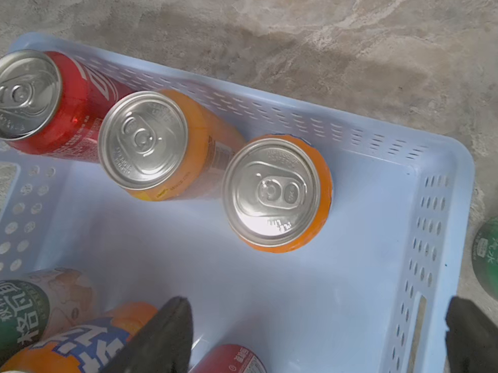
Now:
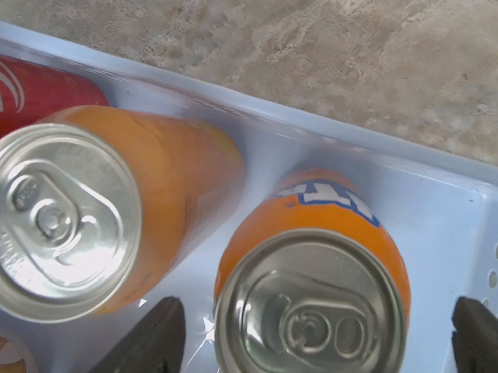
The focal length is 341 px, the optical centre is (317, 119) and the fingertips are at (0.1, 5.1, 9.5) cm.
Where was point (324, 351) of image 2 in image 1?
[278, 202]
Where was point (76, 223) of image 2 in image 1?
[155, 140]
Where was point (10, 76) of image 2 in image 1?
[111, 83]
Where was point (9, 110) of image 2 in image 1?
[111, 101]
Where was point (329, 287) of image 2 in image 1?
[281, 170]
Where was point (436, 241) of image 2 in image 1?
[383, 203]
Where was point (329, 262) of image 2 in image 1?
[282, 157]
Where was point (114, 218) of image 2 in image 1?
[174, 139]
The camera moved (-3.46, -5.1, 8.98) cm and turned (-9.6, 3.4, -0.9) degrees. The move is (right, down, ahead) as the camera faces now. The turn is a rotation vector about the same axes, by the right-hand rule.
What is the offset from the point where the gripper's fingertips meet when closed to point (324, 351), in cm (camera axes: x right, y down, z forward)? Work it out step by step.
Same point in image 1: (278, 202)
Lens distortion: small
With the camera's turn undone = (278, 202) rotated by (9.6, -3.4, 0.9) degrees = (258, 143)
Shift in y = 143 - 351 = -208 px
Pixels from centre = 143 - 119 = 24 px
Depth = (focal length × move down - pixels from centre × move ahead) / shift = (341 × (-5.1) - 24 × 8.98) / (-208) = (-1739.1 - 215.52) / (-208) = -1954.62 / (-208) = 9.4 cm
Right of the camera ≈ 0.2 cm
Down from the camera ≈ 5.9 cm
Offset = (right, down, depth) - fingertips = (0.2, 5.9, 9.4) - (0.1, 5.1, 9.5) = (0.1, 0.8, -0.1) cm
Between the fingers? yes
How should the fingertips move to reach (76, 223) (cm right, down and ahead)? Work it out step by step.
Same point in image 1: (155, 140)
Lens distortion: small
With the camera's turn undone = (155, 140) rotated by (9.6, -3.4, 0.9) degrees = (129, 80)
Shift in y = 80 - 223 = -143 px
Pixels from centre = 80 - 119 = -39 px
Depth = (focal length × move down - pixels from centre × move ahead) / shift = (341 × (-5.1) - (-39) × 8.98) / (-143) = (-1739.1 - (-350.22)) / (-143) = -1388.88 / (-143) = 9.7 cm
Right of the camera ≈ -6.9 cm
Down from the camera ≈ 2.7 cm
Offset = (right, down, depth) - fingertips = (-6.9, 2.7, 9.7) - (0.1, 5.1, 9.5) = (-7.0, -2.4, 0.2) cm
Between the fingers? no
